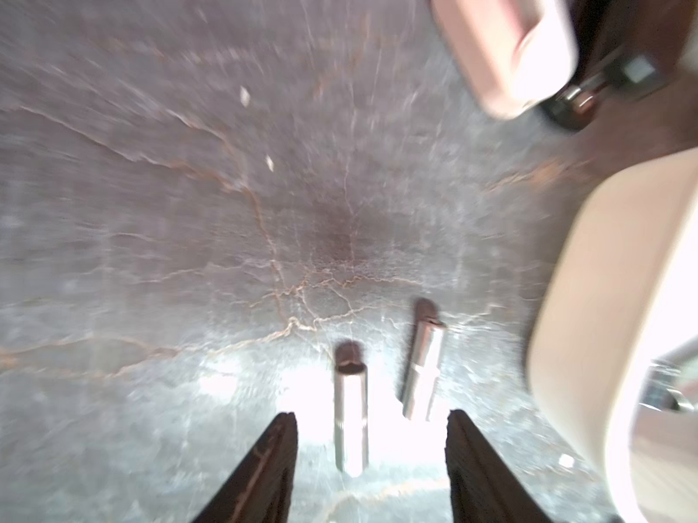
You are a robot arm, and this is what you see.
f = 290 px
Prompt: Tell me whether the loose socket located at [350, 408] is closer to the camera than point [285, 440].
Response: No

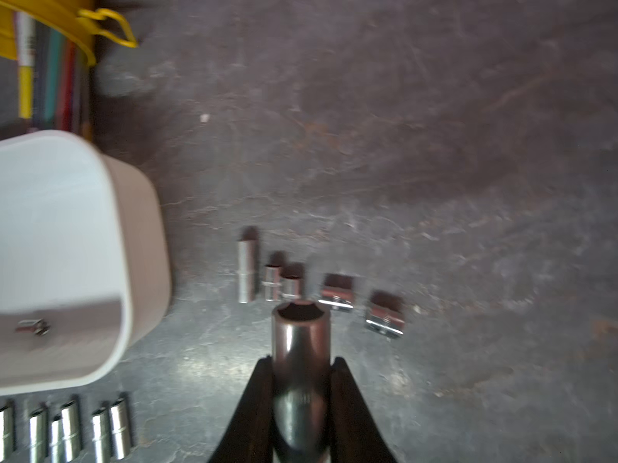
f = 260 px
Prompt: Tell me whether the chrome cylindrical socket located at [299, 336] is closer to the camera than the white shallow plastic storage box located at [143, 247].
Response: Yes

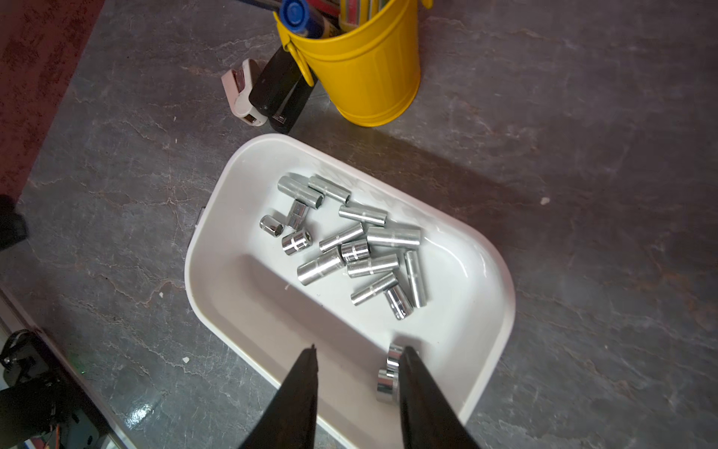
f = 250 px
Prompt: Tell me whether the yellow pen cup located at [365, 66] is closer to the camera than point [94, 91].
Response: Yes

